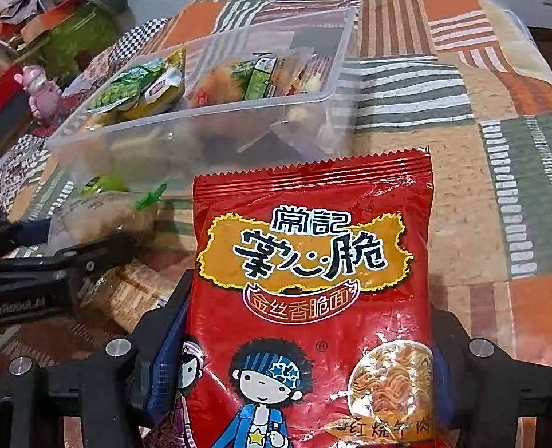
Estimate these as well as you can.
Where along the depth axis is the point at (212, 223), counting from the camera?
about 11.4 centimeters

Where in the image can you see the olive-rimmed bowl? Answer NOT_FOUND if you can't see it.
NOT_FOUND

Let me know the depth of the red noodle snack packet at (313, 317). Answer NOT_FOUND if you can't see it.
about 9.0 centimeters

